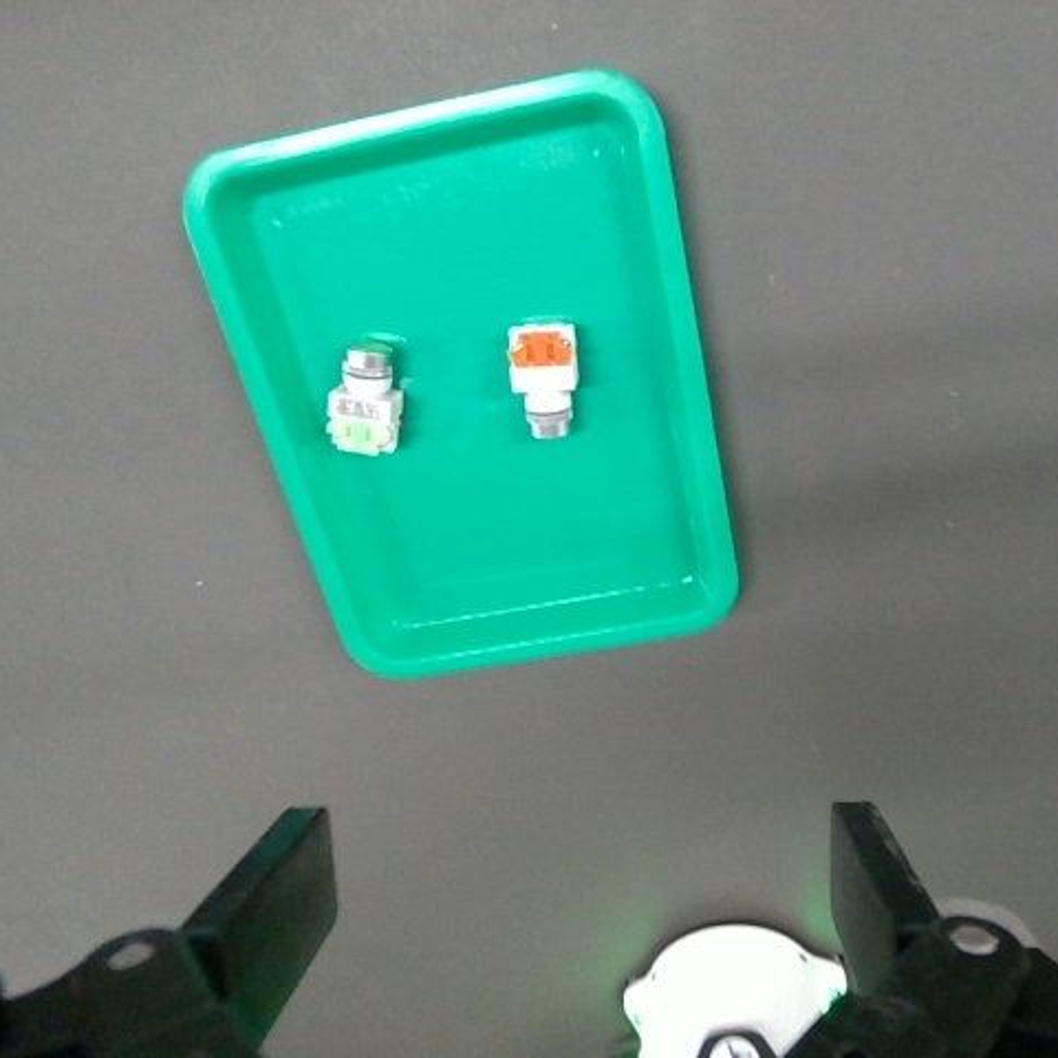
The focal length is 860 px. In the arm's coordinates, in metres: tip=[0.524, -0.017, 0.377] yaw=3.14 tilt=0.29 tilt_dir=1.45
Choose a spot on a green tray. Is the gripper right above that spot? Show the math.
Green tray: at (439, 225)
Going straight down, the gripper lands at: (642, 406)
Gap right in the picture ≈ -0.113 m
Gap up in the picture ≈ 0.107 m
Picture right, in the arm's axes = (cos(yaw), sin(yaw)) = (cos(3.14), sin(3.14)) = (-1.000, 0.002)
Picture up, in the arm's axes = (-sin(yaw), cos(yaw)) = (-0.002, -1.000)
Move = gap right × picture right + gap up × picture up = -0.113 × (-1.000, 0.002) + 0.107 × (-0.002, -1.000) = (0.113, -0.107) m
Goal = tip + move = (0.524, -0.017) + (0.113, -0.107) = (0.637, -0.124) m
Distance to move = √(0.113² + (-0.107)²) = 0.156 m
Lined up (within 0.02 m)? 0.156 ≥ 0.02, so no
